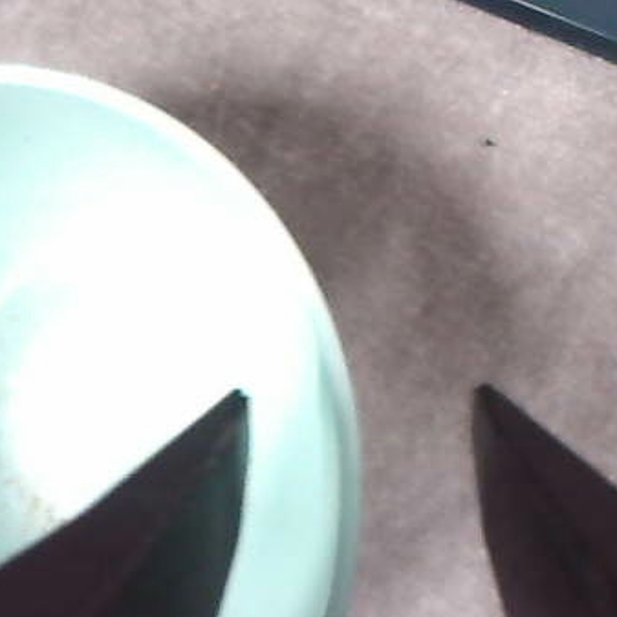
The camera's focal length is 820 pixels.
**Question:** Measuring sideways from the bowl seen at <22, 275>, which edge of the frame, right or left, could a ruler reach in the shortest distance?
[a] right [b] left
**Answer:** b

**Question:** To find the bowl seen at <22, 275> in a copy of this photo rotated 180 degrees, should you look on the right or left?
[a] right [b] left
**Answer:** a

